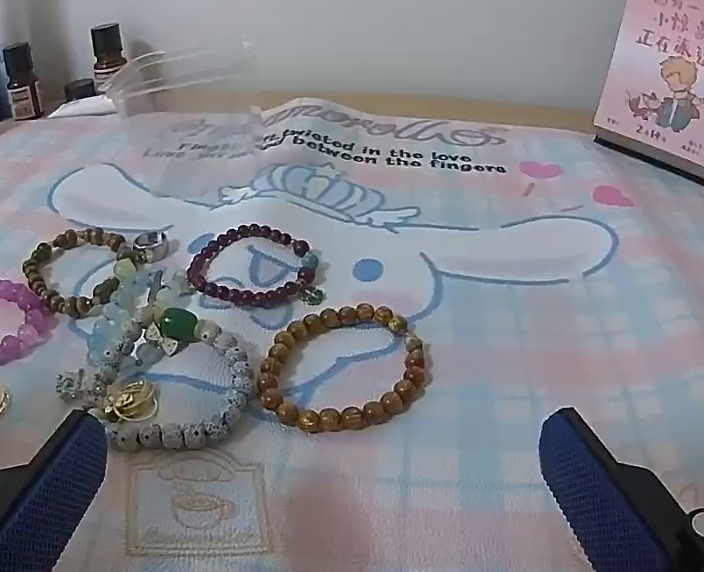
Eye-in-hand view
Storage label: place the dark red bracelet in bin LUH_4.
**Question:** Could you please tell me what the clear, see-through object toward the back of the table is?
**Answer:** It looks like a transparent plastic container.

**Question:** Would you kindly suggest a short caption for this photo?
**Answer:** Beaded bracelets on a pastel cartoon mat

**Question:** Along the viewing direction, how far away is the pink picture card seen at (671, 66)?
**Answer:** Approx. 333 millimeters

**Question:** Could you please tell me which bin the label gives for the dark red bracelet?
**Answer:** The label gives bin LUH_4 for the dark red bracelet.

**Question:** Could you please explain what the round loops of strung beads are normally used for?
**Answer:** They are normally worn around the wrist as decoration.

